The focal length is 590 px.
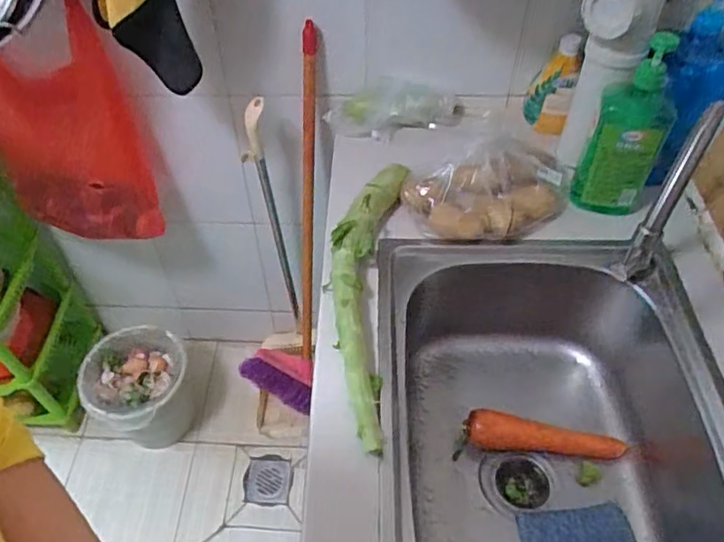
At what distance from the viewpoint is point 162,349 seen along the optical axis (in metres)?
1.39

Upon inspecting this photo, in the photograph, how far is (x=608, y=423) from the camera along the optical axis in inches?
36.74

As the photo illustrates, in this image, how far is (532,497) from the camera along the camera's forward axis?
2.819 feet

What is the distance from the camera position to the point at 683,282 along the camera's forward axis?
85.9cm

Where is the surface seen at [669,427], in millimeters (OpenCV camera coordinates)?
(448, 230, 896)

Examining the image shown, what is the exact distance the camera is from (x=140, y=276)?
1441 millimetres

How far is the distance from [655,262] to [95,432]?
4.198 feet

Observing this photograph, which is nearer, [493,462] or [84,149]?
[493,462]

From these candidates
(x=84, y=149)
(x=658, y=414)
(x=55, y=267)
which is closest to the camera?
(x=658, y=414)

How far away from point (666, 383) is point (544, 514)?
0.909 ft

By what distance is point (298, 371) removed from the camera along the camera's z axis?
1450mm

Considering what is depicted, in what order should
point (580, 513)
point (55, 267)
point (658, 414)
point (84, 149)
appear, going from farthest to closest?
point (55, 267), point (84, 149), point (658, 414), point (580, 513)

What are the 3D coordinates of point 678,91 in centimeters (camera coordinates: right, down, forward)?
(44.6, -25.5, 86.9)

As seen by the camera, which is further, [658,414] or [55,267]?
[55,267]

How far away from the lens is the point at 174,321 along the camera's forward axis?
61.90 inches

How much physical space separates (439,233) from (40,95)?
724 millimetres

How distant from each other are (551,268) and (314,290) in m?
0.67

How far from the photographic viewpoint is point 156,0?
2.506ft

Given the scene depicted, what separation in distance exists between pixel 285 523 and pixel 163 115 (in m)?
0.94

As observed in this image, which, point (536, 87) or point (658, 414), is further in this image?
point (536, 87)

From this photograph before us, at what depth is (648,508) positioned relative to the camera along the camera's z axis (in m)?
0.86

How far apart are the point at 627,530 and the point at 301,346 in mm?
946

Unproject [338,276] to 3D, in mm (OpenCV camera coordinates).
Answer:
(-33, 8, 790)
